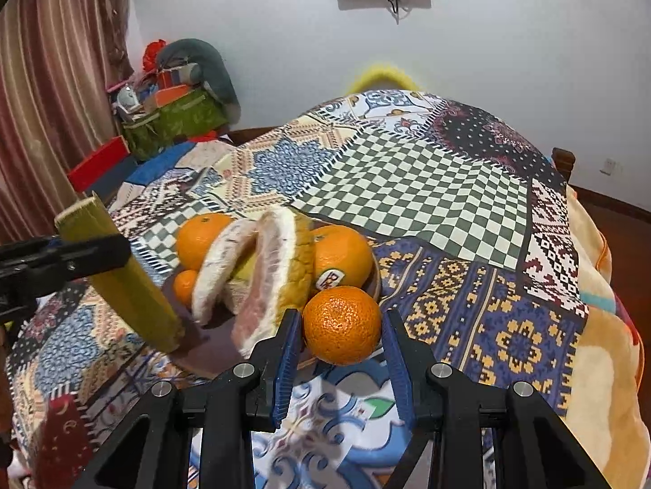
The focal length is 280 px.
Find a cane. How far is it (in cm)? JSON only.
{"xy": [123, 277], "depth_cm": 12.3}
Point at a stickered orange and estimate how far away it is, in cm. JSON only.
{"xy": [343, 254], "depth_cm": 18.8}
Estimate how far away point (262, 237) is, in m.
0.202
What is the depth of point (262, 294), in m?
0.166
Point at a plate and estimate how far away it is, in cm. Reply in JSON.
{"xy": [213, 349], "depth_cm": 17.6}
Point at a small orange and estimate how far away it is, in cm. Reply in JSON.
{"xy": [343, 331], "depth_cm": 10.8}
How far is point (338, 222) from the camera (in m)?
0.293
